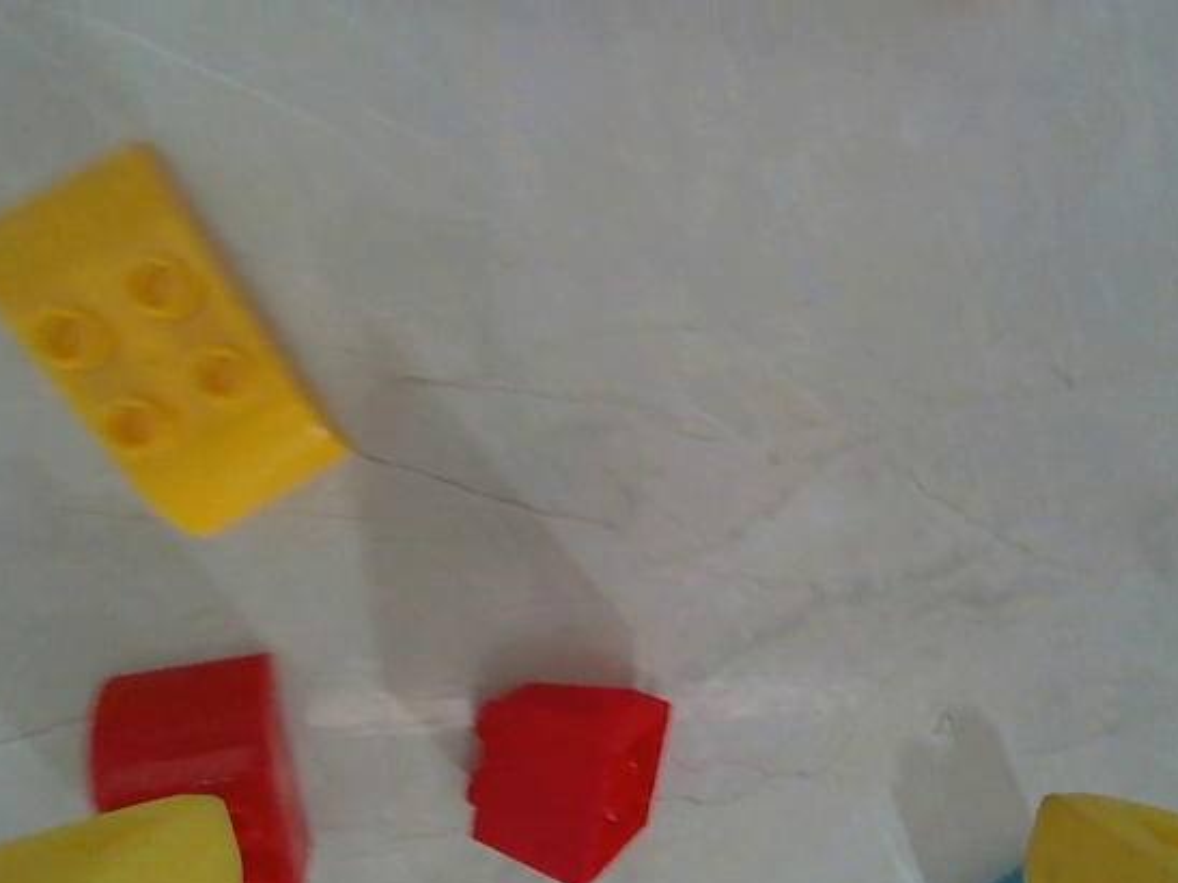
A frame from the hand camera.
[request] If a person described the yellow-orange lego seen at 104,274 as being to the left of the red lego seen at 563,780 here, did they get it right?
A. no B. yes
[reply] B
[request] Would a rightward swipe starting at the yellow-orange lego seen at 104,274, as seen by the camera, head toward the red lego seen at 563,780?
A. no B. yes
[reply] B
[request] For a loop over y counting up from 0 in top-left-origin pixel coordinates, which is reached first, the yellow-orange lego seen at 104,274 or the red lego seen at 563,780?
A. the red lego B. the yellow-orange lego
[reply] B
